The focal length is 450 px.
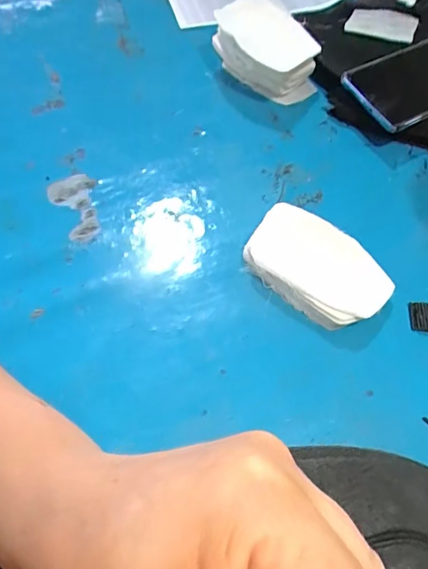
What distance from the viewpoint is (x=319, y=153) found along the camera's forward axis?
0.37 meters

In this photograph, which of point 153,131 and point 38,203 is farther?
point 153,131

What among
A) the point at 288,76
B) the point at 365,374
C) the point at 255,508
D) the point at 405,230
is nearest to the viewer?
the point at 255,508

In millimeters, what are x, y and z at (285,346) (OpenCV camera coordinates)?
(46, 40, 292)

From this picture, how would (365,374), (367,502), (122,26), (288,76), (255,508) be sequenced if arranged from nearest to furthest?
(255,508) → (367,502) → (365,374) → (288,76) → (122,26)

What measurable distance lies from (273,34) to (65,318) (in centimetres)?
36.6

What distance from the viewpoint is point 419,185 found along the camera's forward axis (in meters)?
0.36

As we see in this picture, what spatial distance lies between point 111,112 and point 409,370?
32.5 cm

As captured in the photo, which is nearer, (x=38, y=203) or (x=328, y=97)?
(x=38, y=203)

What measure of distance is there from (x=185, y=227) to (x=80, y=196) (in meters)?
0.09

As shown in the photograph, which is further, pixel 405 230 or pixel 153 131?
pixel 153 131

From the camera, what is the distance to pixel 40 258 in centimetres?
32.1

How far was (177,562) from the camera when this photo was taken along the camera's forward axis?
0.11 meters

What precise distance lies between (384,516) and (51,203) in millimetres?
297

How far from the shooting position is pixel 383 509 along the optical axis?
225 millimetres

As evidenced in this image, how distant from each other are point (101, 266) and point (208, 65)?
0.23 m

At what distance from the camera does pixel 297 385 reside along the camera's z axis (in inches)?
11.05

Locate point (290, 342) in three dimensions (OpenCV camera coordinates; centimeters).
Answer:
(4.9, 3.7, 29.3)

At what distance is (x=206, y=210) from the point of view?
0.35m

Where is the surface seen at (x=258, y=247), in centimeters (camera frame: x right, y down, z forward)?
(3.0, -2.6, 30.8)

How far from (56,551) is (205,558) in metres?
0.04

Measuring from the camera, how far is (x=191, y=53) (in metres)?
0.42

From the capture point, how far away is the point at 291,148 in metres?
0.37
